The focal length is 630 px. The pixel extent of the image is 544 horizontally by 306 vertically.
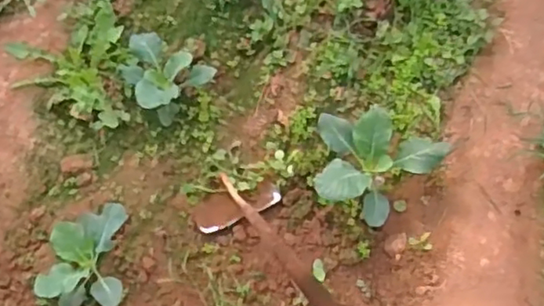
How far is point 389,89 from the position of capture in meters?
1.668

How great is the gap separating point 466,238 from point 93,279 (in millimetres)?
893

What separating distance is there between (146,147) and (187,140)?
4.32 inches

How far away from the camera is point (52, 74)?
1687mm

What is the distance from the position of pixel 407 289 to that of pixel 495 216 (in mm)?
279

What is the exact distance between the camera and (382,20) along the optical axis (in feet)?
5.666

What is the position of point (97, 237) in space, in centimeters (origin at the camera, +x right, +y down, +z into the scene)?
(-41.4, 20.2, 149.8)

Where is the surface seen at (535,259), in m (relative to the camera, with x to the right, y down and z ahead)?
(0.617, 0.249, 1.440)

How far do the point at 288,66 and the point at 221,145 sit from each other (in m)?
0.292

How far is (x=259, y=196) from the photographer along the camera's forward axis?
5.154ft

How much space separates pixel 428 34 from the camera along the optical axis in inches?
66.82

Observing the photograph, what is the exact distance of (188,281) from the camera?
1526 millimetres

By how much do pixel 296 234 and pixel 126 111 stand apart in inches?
21.78

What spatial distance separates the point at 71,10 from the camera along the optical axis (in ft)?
5.717

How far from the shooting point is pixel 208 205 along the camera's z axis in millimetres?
1596

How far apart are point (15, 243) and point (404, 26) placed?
1169 mm

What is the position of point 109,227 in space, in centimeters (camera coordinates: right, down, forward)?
(-38.3, 17.8, 148.7)

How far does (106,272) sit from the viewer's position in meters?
1.542
